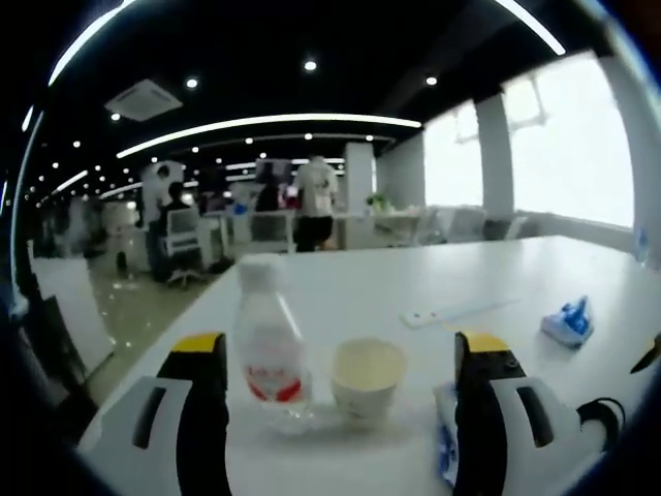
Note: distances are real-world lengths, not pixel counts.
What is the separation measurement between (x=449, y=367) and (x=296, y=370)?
0.215m

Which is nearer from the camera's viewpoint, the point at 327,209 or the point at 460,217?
the point at 460,217

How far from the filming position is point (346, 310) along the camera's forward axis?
419mm

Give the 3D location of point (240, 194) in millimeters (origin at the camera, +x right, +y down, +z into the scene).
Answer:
(-2494, -1187, 5045)

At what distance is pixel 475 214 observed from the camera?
210.4cm

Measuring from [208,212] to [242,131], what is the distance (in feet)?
7.883

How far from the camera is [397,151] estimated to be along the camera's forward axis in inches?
207.82

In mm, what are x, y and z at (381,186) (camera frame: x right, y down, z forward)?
(1209, -1578, 6039)

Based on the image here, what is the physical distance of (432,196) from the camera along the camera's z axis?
159.88 inches

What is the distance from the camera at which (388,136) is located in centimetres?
497.0

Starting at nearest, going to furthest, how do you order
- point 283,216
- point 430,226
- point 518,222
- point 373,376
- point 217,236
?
point 373,376 → point 518,222 → point 283,216 → point 430,226 → point 217,236

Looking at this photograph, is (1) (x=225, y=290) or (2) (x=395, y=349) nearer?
(2) (x=395, y=349)

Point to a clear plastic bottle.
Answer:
(271,357)

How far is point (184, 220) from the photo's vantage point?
6.893ft

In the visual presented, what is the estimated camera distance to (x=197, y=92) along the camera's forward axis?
2.180 m

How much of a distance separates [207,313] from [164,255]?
9.107ft

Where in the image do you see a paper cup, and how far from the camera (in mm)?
[367, 379], 151 mm

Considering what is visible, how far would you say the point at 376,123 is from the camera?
4524 mm

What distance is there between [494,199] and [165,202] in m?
4.511
